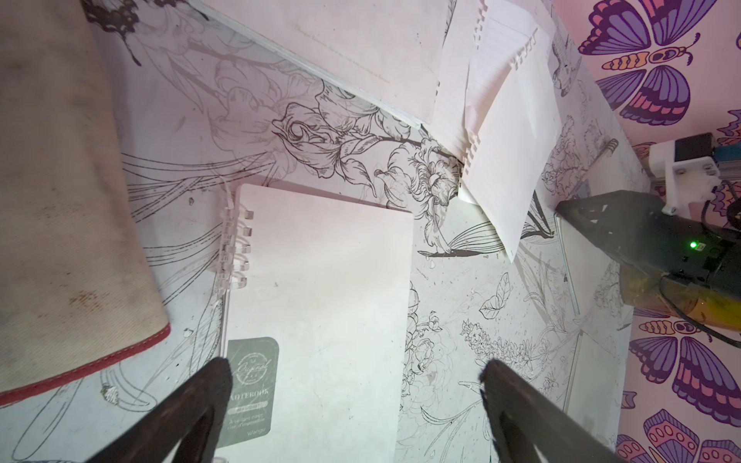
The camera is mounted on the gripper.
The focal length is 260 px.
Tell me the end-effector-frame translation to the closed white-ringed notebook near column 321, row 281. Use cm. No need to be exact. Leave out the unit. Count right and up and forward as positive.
(-3, -3, +9)
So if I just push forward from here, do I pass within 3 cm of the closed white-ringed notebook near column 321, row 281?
no
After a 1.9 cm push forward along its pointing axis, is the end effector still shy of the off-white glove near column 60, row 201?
yes
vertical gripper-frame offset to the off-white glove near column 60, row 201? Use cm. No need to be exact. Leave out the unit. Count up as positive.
+5
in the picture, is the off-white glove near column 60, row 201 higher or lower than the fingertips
higher
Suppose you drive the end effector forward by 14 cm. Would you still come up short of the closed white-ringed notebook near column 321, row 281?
no
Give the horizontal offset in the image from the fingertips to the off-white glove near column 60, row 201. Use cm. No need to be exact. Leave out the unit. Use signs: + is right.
-13
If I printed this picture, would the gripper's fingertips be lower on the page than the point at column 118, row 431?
no
